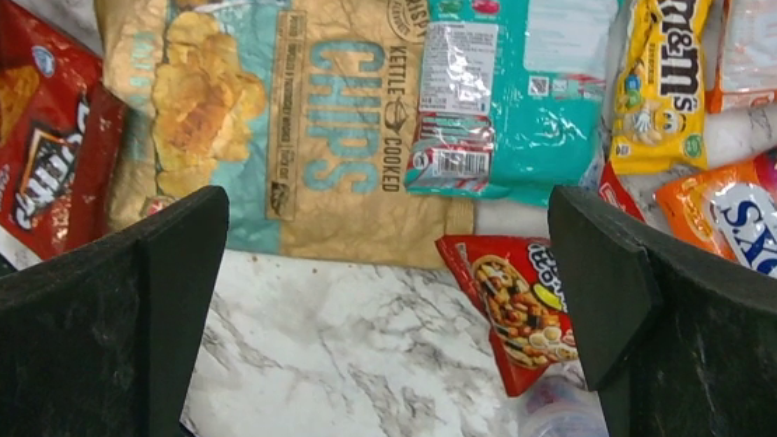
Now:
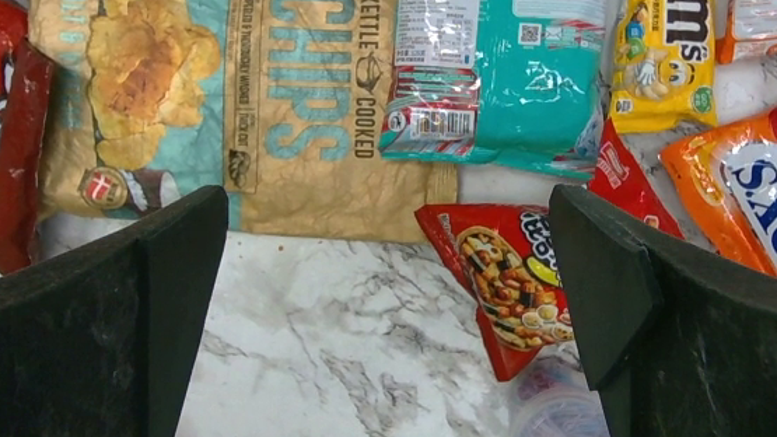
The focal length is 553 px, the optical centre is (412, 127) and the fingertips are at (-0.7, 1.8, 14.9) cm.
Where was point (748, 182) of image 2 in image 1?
[734, 221]
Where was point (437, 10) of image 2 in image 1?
[457, 63]
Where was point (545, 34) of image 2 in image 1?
[552, 86]
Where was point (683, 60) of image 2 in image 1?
[676, 111]
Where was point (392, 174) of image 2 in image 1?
[415, 207]
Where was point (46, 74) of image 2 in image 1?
[119, 115]
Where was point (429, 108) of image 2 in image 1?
[449, 149]
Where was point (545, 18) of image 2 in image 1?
[552, 72]
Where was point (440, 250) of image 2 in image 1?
[457, 275]
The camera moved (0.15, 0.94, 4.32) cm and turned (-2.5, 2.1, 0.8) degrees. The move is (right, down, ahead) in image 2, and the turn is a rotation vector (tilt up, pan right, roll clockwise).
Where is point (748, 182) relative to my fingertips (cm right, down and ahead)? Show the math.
In image 1: (734, 221)
Lens distortion: small
Corrected for the turn = (734, 221) rotated by (2.5, -2.1, -0.8) degrees = (707, 190)
Shift in x = 707 - 748 = -41 px
Pixels from centre = 707 - 412 = 295 px
Depth = (focal length · move right - pixels from centre · move ahead) / shift = (553 · 0.15 - 295 · 4.32) / (-41) = (82.95 - 1274.4) / (-41) = -1191.45 / (-41) = 29.1 cm
Right of the camera ≈ 17.9 cm
Down from the camera ≈ 2.9 cm
From the fingertips = (right, down, depth) - fingertips = (17.9, 2.9, 29.1) - (-0.7, 1.8, 14.9) = (18.6, 1.1, 14.2) cm
Is that point where the fingertips would close? no
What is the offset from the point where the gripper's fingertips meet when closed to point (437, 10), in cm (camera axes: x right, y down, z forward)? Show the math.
In image 1: (457, 63)
Lens distortion: small
Corrected for the turn = (457, 63) rotated by (2.5, -2.1, -0.8) degrees = (436, 38)
Shift in y = 38 - 10 = 28 px
Pixels from centre = 38 - 127 = -89 px
Depth = (focal length · move down - pixels from centre · move ahead) / shift = (553 · 0.94 - (-89) · 4.32) / 28 = (519.82 - (-384.48)) / 28 = 904.3 / 28 = 32.3 cm
Right of the camera = (x - centre x) · depth / focal length = (437 - 412) · 32.3 / 553 = 1.5 cm
Down from the camera = (y - centre y) · depth / focal length = (10 - 127) · 32.3 / 553 = -6.8 cm
From the fingertips = (right, down, depth) - fingertips = (1.5, -6.8, 32.3) - (-0.7, 1.8, 14.9) = (2.2, -8.6, 17.4) cm
Is that point where the fingertips would close? no
